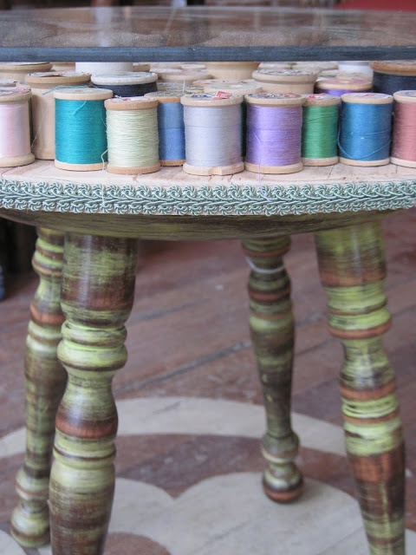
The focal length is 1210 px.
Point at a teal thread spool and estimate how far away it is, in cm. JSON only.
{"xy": [81, 128], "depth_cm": 49.9}
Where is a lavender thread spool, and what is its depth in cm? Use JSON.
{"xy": [274, 133], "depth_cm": 50.1}
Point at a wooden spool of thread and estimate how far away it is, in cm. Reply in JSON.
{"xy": [48, 107], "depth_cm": 51.6}
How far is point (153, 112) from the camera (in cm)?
50.3
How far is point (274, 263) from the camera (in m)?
0.702
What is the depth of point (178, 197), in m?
0.482
